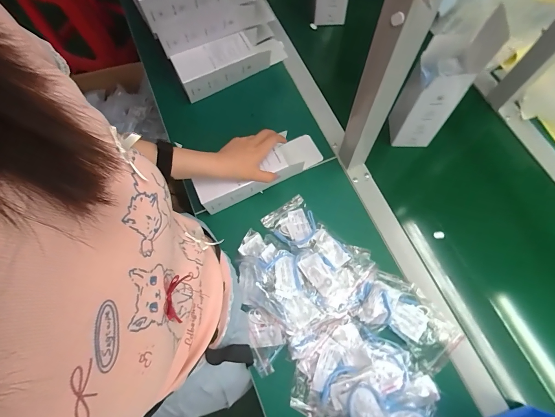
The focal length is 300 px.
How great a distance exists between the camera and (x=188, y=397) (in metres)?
0.374

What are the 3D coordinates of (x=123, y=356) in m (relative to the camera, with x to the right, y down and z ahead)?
(-0.097, 0.093, 0.192)

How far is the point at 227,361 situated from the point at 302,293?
6.26 inches

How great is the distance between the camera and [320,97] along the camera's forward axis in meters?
0.656

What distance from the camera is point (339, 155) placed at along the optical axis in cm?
60.7

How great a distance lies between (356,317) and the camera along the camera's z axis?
49.4 cm

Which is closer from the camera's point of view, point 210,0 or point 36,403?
point 36,403

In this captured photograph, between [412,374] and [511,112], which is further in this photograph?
[511,112]

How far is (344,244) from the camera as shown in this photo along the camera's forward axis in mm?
531

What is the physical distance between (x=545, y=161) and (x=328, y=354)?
1.825 feet

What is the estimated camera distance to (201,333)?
0.327 meters

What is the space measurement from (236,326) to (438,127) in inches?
18.84

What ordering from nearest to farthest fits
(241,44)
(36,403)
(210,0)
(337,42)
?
(36,403)
(210,0)
(241,44)
(337,42)

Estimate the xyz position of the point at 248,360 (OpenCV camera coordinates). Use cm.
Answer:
(-4.1, 21.3, 42.9)

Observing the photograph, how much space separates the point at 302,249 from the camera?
53.0 centimetres

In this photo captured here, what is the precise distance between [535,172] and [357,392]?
1.756 ft

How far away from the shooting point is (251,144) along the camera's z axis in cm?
51.4

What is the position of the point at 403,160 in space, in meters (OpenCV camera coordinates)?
(0.326, -0.125, 0.792)

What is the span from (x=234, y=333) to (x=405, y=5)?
0.436 metres

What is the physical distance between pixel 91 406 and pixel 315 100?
0.624 m

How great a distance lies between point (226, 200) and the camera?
54.3 cm

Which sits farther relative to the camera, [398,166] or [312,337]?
[398,166]

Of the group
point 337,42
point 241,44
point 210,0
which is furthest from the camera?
point 337,42
